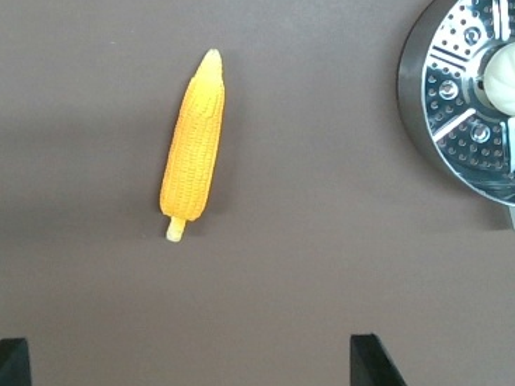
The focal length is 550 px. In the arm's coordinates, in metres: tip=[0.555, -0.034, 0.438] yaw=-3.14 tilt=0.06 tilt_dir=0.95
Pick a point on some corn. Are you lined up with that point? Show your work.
Corn: pixel (191, 155)
Going straight down, the gripper lands at: (227, 136)
Error right in the image ≈ -0.036 m
Error up in the image ≈ -0.013 m
Image right, in the arm's axes = (cos(yaw), sin(yaw)) = (cos(-3.14), sin(-3.14)) = (-1.000, -0.002)
Image up, in the arm's axes = (-sin(yaw), cos(yaw)) = (0.002, -1.000)
Move = error right * image right + error up * image up = -0.036 * (-1.000, -0.002) + (-0.013) * (0.002, -1.000) = (0.036, 0.013) m
New position = tip + move = (0.555, -0.034) + (0.036, 0.013) = (0.591, -0.021) m
Distance to move = sqrt(0.036^2 + 0.013^2) = 0.038 m
Lined up (within 0.02 m)? 0.038 >= 0.02, so no
